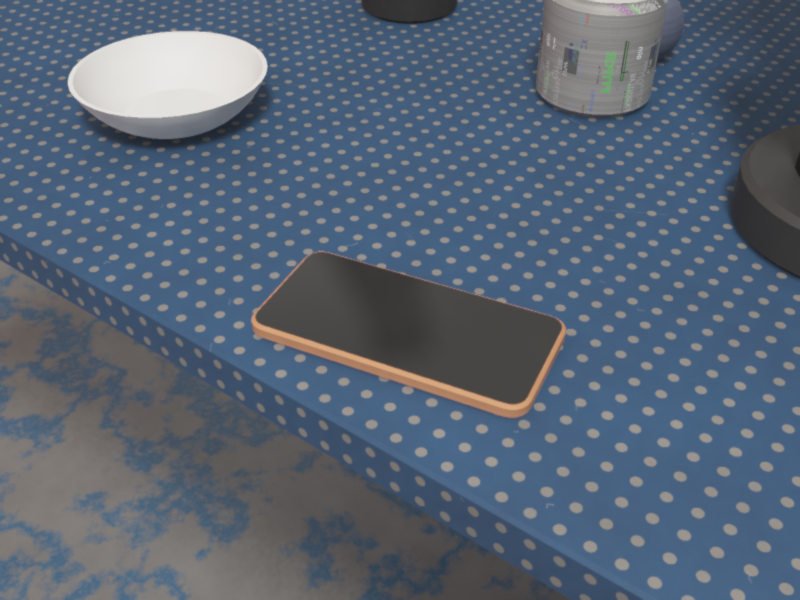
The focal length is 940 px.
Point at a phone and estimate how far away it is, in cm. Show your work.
Location: (414, 332)
Opposite edges: (280, 285), (547, 372)
Size in the image = √((547 - 280)² + (372 - 285)²) = 281 px
Real size ≈ 15.0 cm
Distance = focal length × real size / size in the image = 940 × 15.0 / 281 = 50.2 cm
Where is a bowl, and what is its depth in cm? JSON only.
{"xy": [169, 82], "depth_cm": 68.9}
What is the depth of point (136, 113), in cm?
65.9
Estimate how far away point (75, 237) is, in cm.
54.8
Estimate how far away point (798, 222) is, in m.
0.50
